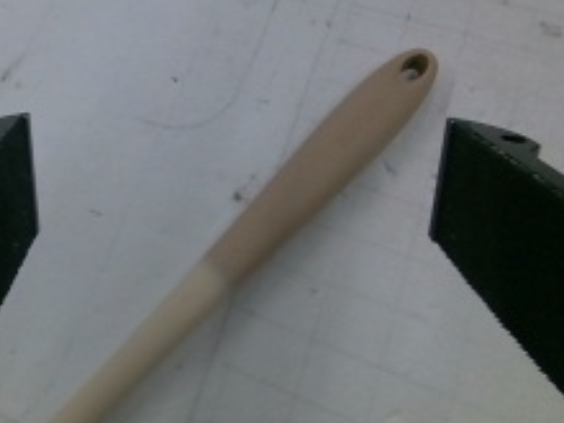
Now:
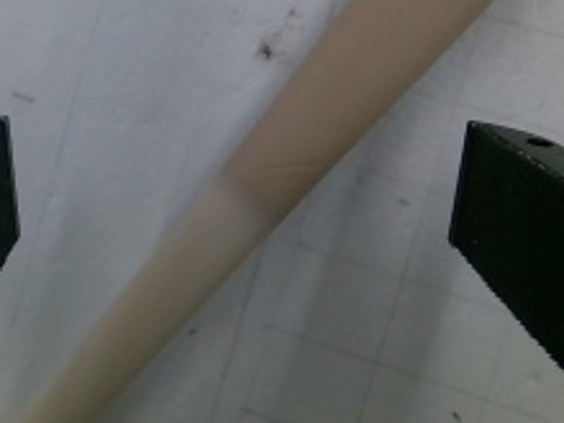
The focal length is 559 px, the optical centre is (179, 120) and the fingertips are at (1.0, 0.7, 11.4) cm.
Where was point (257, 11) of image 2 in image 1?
[233, 174]
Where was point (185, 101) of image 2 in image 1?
[189, 221]
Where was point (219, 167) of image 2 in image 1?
[203, 256]
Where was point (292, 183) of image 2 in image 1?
[243, 264]
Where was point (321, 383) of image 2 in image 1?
[259, 409]
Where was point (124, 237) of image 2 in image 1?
[143, 300]
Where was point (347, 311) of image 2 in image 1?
[277, 359]
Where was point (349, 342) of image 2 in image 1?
[278, 381]
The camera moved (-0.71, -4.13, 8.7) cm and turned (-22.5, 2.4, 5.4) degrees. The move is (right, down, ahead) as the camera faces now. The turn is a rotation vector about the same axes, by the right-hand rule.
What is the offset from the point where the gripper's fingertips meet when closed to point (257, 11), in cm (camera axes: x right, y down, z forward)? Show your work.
Same point in image 1: (233, 174)
Lens distortion: small
Corrected for the turn = (233, 174) rotated by (22.5, -2.4, -5.4) degrees = (205, -55)
Parallax in y = -55 - 11 = -66 px
Pixels from centre = -55 - 120 = -175 px
Depth = (focal length * move down - pixels from centre * move ahead) / parallax = (559 * (-4.13) - (-175) * 8.7) / (-66) = (-2308.67 - (-1522.5)) / (-66) = -786.17 / (-66) = 11.9 cm
Right of the camera = (x - centre x) * depth / focal length = (257 - 179) * 11.9 / 559 = 1.7 cm
Down from the camera = (y - centre y) * depth / focal length = (11 - 120) * 11.9 / 559 = -2.3 cm
Offset = (right, down, depth) - fingertips = (1.7, -2.3, 11.9) - (1.0, 0.7, 11.4) = (0.7, -3.0, 0.5) cm
Between the fingers? no
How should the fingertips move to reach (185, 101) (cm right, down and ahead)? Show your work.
Same point in image 1: (189, 221)
Lens distortion: small
Corrected for the turn = (189, 221) rotated by (22.5, -2.4, -5.4) degrees = (164, -1)
Parallax in y = -1 - 101 = -102 px
Pixels from centre = -1 - 120 = -121 px
Depth = (focal length * move down - pixels from centre * move ahead) / parallax = (559 * (-4.13) - (-121) * 8.7) / (-102) = (-2308.67 - (-1052.7)) / (-102) = -1255.97 / (-102) = 12.3 cm
Right of the camera = (x - centre x) * depth / focal length = (185 - 179) * 12.3 / 559 = 0.1 cm
Down from the camera = (y - centre y) * depth / focal length = (101 - 120) * 12.3 / 559 = -0.4 cm
Offset = (right, down, depth) - fingertips = (0.1, -0.4, 12.3) - (1.0, 0.7, 11.4) = (-0.9, -1.1, 0.9) cm
Between the fingers? maybe
